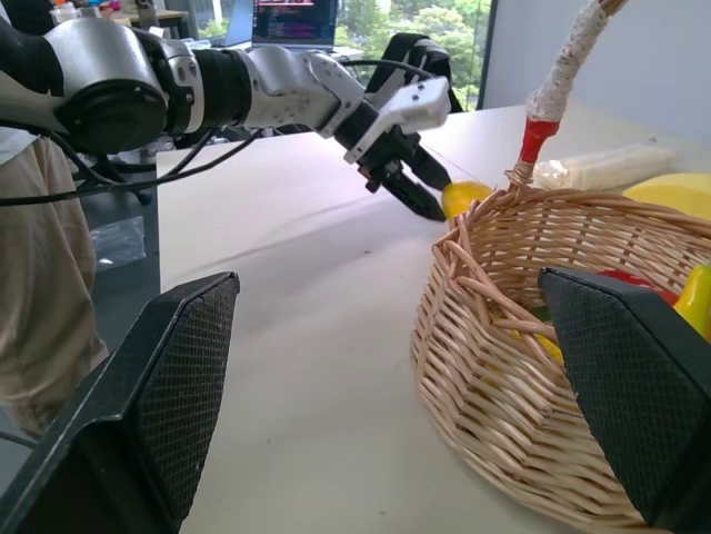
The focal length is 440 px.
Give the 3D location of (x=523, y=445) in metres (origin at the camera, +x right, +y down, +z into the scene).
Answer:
(0.077, 0.079, 0.192)

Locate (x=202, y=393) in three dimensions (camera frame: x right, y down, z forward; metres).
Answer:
(-0.026, 0.022, 0.077)

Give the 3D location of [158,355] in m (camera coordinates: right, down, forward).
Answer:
(-0.027, 0.013, 0.062)

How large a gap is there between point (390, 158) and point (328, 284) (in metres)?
0.132

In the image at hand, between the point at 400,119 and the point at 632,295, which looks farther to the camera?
the point at 400,119

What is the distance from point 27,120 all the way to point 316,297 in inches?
8.88

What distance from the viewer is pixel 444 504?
8.67 inches

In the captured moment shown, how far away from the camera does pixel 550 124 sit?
254 mm

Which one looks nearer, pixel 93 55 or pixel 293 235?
pixel 93 55

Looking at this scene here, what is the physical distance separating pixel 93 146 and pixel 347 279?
212 millimetres

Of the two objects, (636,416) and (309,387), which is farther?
(309,387)

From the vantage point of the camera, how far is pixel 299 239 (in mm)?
442

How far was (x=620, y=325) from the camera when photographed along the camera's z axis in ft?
0.238

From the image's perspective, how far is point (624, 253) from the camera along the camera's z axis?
308 millimetres

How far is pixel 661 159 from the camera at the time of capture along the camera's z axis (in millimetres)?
543

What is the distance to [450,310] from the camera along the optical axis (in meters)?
0.218

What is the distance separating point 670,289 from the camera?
0.291m

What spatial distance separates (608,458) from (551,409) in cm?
11.0

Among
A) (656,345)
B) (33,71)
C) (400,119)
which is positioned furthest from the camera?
(400,119)

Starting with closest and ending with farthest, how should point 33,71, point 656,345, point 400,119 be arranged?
point 656,345, point 33,71, point 400,119

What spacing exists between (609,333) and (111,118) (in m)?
0.289

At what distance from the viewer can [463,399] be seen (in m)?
0.215

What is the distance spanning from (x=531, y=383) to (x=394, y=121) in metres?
0.263
